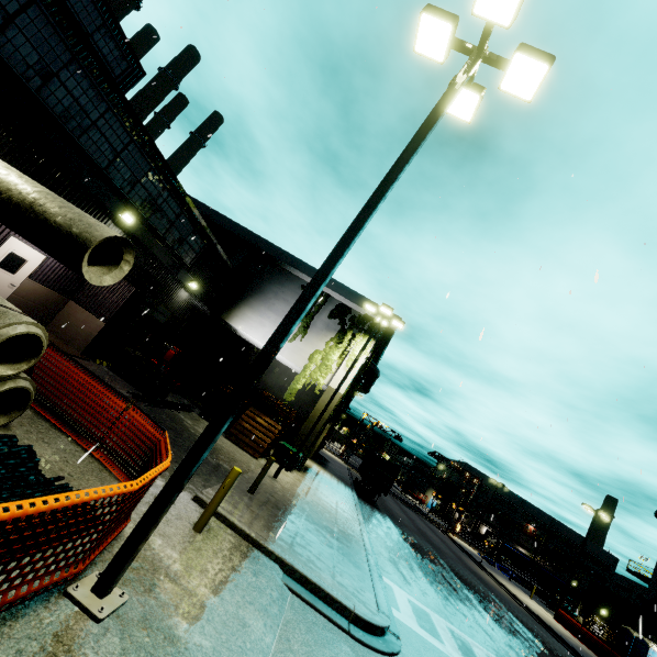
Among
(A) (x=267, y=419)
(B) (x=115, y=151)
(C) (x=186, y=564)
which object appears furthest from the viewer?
(A) (x=267, y=419)

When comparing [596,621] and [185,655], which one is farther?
[596,621]

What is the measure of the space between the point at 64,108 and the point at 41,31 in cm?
164

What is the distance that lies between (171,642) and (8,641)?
1.68 meters

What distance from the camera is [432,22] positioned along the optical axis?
20.6 ft

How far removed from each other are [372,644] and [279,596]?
2.27 meters

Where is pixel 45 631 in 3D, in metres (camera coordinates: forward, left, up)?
(3.36, 2.69, -2.89)

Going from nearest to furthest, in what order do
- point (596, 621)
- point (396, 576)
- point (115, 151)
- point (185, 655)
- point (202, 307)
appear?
point (185, 655), point (115, 151), point (396, 576), point (202, 307), point (596, 621)

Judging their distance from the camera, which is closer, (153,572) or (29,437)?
(153,572)

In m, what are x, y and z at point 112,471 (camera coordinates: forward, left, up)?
(6.92, 4.20, -2.81)

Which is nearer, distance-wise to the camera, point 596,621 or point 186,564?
point 186,564

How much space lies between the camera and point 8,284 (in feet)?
42.1

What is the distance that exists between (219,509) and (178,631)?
12.5 ft

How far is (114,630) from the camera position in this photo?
3.80 m

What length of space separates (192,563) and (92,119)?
11994 mm

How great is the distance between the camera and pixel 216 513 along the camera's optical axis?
7948 mm

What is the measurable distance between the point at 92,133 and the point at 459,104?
1040 centimetres

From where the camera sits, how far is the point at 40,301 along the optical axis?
46.5ft

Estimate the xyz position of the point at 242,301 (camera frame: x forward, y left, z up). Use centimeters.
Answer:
(2283, 552, 168)

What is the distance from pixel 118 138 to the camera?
1152cm

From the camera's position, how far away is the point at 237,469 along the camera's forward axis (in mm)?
7157

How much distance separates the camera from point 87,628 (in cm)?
363

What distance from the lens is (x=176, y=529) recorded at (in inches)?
256
